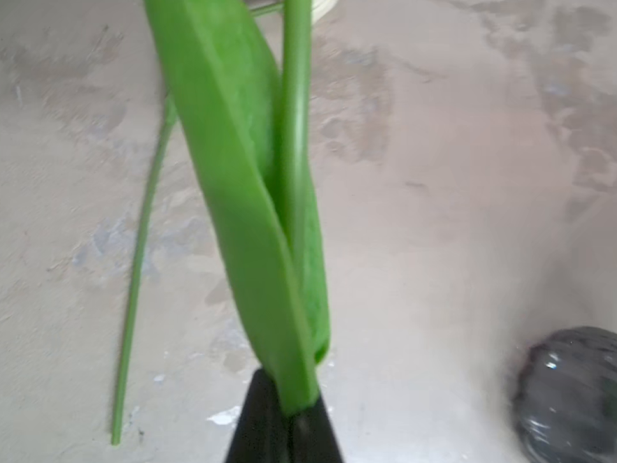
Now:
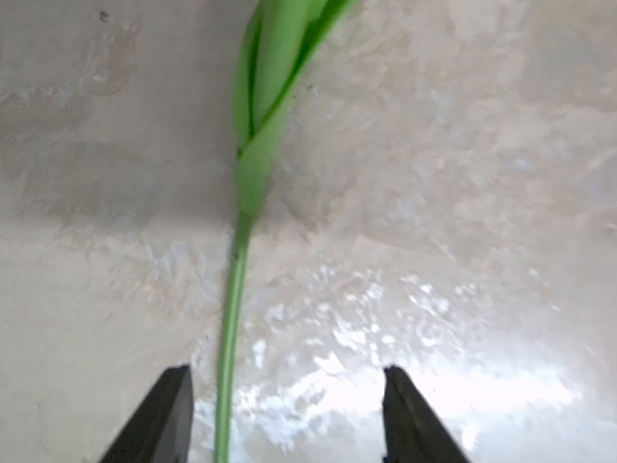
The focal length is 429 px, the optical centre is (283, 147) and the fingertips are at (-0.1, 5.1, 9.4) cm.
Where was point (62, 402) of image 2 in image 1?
[41, 231]
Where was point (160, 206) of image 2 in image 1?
[121, 121]
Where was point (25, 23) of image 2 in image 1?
[63, 25]
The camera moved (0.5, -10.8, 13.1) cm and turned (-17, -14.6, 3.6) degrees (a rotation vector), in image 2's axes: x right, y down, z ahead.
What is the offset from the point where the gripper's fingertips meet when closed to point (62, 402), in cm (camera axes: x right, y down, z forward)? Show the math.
In image 1: (41, 231)
Lens distortion: small
Corrected for the turn = (41, 231) rotated by (17, 14.6, -3.6) degrees = (174, 110)
Parallax in y = 110 − 402 = -292 px
Pixels from centre = 110 − 147 = -37 px
Depth = (focal length × move down − pixels from centre × move ahead) ÷ parallax = (429 × (-10.8) − (-37) × 13.1) ÷ (-292) = (-4633.2 − (-484.7)) ÷ (-292) = -4148.5 ÷ (-292) = 14.2 cm
Right of the camera ≈ -7.3 cm
Down from the camera ≈ 7.9 cm
Offset = (right, down, depth) − fingertips = (-7.3, 7.9, 14.2) − (-0.1, 5.1, 9.4) = (-7.2, 2.8, 4.8) cm
Between the fingers? no
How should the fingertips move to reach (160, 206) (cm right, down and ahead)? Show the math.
In image 1: (121, 121)
Lens distortion: small
Corrected for the turn = (121, 121) rotated by (17, 14.6, -3.6) degrees = (227, -1)
Parallax in y = -1 − 206 = -207 px
Pixels from centre = -1 − 147 = -148 px
Depth = (focal length × move down − pixels from centre × move ahead) ÷ parallax = (429 × (-10.8) − (-148) × 13.1) ÷ (-207) = (-4633.2 − (-1938.8)) ÷ (-207) = -2694.4 ÷ (-207) = 13.0 cm
Right of the camera = (x − centre x) × depth ÷ focal length = (160 − 283) × 13.0 ÷ 429 = -3.7 cm
Down from the camera = (y − centre y) × depth ÷ focal length = (206 − 147) × 13.0 ÷ 429 = 1.8 cm
Offset = (right, down, depth) − fingertips = (-3.7, 1.8, 13.0) − (-0.1, 5.1, 9.4) = (-3.6, -3.3, 3.6) cm
Between the fingers? no
